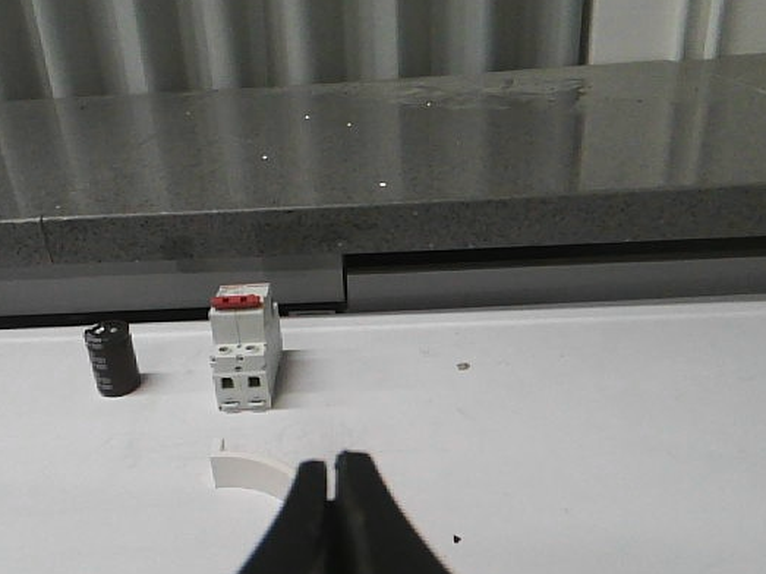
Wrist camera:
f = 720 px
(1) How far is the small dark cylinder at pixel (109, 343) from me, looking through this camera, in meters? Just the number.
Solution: 0.479
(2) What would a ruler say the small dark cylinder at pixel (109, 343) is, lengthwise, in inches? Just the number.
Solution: 2.0
